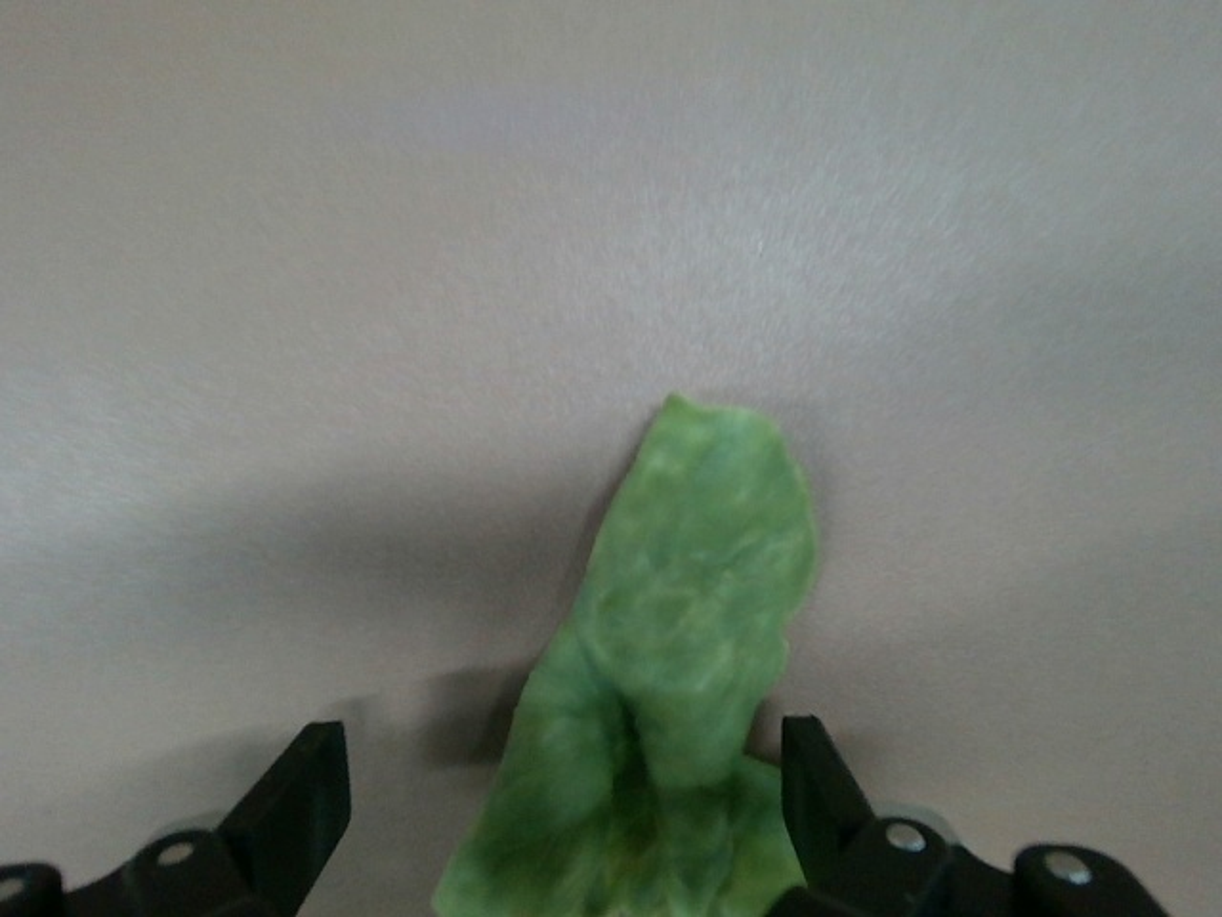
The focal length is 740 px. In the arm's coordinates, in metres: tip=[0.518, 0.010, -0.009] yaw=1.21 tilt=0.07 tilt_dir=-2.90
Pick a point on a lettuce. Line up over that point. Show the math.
Lettuce: pixel (678, 652)
Where the gripper would land: (566, 730)
Offset right in the image ≈ 0.024 m
Offset up in the image ≈ 0.023 m
Image right, in the arm's axes = (cos(yaw), sin(yaw)) = (cos(1.21), sin(1.21)) = (0.353, 0.936)
Image up, in the arm's axes = (-sin(yaw), cos(yaw)) = (-0.936, 0.353)
Move = offset right · image right + offset up · image up = 0.024 · (0.353, 0.936) + 0.023 · (-0.936, 0.353) = (-0.013, 0.031) m
Target = tip + move = (0.518, 0.010) + (-0.013, 0.031) = (0.505, 0.041) m
Length of the move = √((-0.013)² + 0.031²) = 0.034 m
Lined up before the move (within 0.02 m)? 0.034 ≥ 0.02, so no
